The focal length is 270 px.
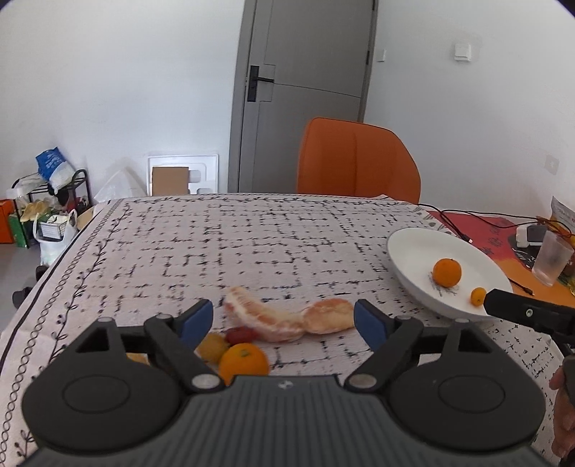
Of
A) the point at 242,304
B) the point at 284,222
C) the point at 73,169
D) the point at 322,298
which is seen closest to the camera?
the point at 242,304

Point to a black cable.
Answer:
[458, 232]

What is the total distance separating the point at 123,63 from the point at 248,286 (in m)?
1.731

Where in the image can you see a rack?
[74,183]

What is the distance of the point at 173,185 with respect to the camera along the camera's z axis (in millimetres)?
1582

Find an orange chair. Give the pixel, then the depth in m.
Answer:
[358, 162], 0.864 m

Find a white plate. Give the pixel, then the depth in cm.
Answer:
(413, 248), 37.6 cm

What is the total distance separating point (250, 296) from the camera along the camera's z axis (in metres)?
0.268

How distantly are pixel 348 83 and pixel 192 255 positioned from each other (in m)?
1.718

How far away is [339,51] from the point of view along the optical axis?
1422 millimetres

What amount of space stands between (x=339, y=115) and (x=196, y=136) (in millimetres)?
961

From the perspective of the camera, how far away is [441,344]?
82mm

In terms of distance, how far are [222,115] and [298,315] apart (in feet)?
5.153

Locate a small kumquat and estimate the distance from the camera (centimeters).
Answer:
(478, 296), 28.2 centimeters

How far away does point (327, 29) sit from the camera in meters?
1.325

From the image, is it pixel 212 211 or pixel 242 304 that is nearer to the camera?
pixel 242 304

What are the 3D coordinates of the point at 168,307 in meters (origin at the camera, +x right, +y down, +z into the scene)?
(-0.117, 0.068, 0.245)

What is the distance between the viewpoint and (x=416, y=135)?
1.208 m

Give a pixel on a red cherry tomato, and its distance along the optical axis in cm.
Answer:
[241, 334], 21.4 cm

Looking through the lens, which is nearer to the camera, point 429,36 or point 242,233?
point 242,233

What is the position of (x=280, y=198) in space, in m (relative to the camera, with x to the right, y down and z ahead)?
(-0.010, -0.083, 0.532)

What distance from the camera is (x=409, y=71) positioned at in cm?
115.0

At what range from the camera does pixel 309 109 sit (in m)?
1.595
